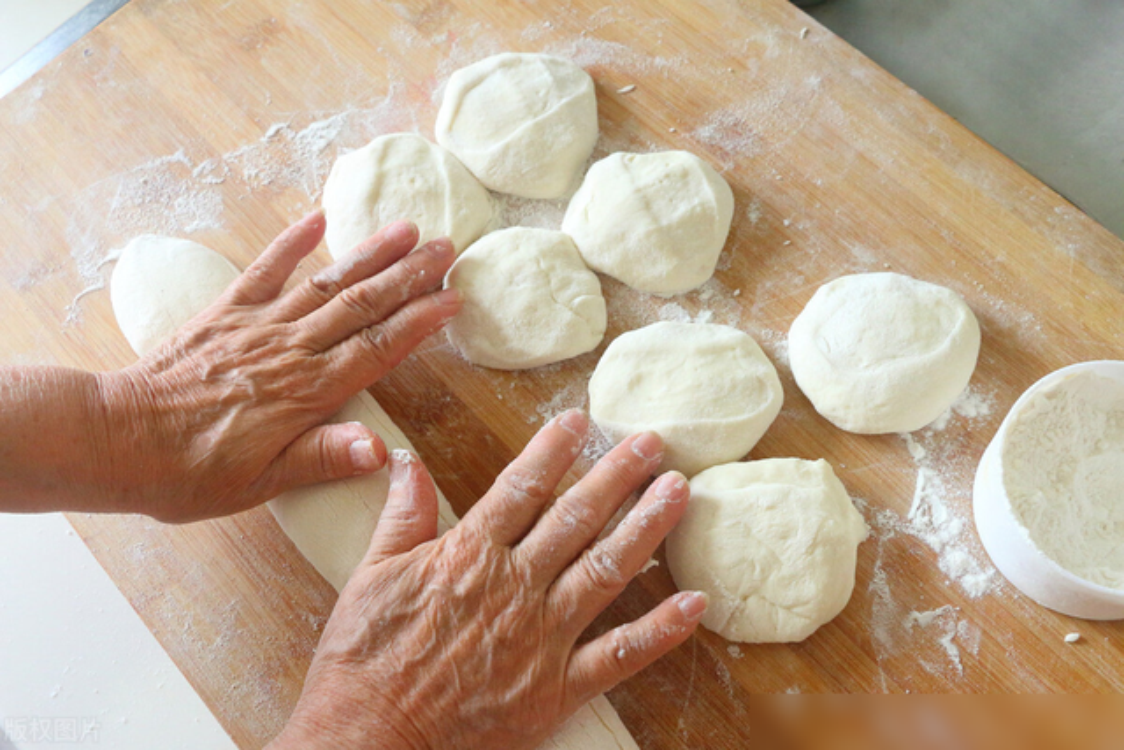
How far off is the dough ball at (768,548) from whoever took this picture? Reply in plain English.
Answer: 0.437 m or so.
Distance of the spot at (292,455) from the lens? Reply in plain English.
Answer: 0.449 m or so.
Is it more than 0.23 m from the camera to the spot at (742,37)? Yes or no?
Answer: Yes.
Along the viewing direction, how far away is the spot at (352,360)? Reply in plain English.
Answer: I'd say 0.459 m.
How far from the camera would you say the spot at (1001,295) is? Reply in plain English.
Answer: I'd say 0.493 m.
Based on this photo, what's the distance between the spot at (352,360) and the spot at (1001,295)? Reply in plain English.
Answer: 0.308 m
